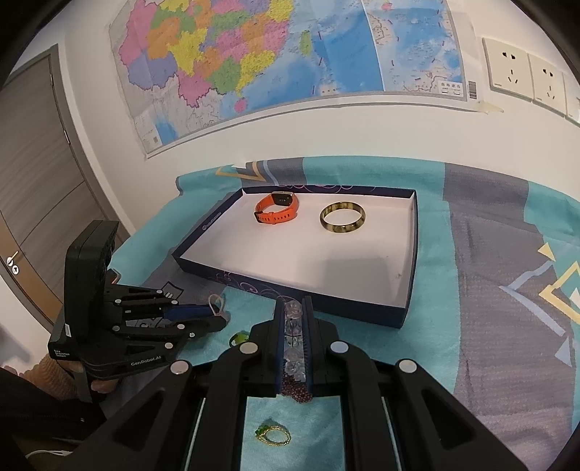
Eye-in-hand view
Guess how far the spot at pixel (252, 367) is from the lens. A rough figure will do. Answer in a sentence.
Its depth is about 3 in.
Which is more close to camera, the spot at pixel (199, 208) or the spot at pixel (213, 282)? Answer in a sentence.
That would be the spot at pixel (213, 282).
Can you tell if the spot at pixel (298, 104) is closer to the camera than the spot at pixel (244, 363)? Yes or no?
No
Say whether the spot at pixel (291, 412) sits closer to the lens than the spot at pixel (120, 241) does. Yes or no?
Yes
I'm wondering how far the spot at pixel (252, 367) is from the spot at pixel (213, 282). A rough figure will do. Tell me briefly.
Estimated: 9 in.
What is the Euclidean distance between the spot at pixel (120, 241) and the spot at pixel (199, 208)? A rough figure will do. Answer in a sentence.
That's roughly 46 in.
